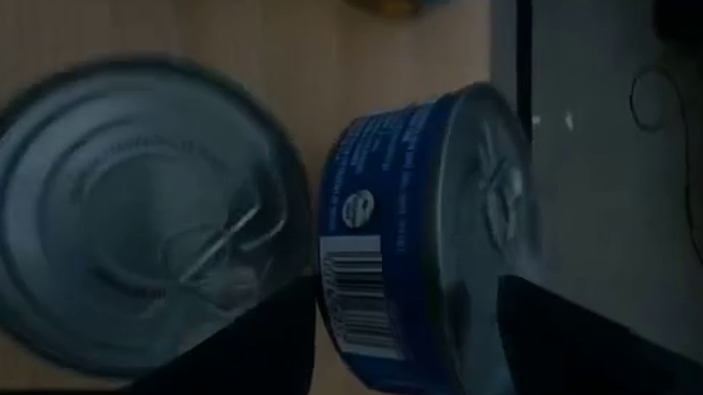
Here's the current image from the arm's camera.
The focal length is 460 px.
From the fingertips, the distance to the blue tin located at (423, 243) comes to 2.1 cm.
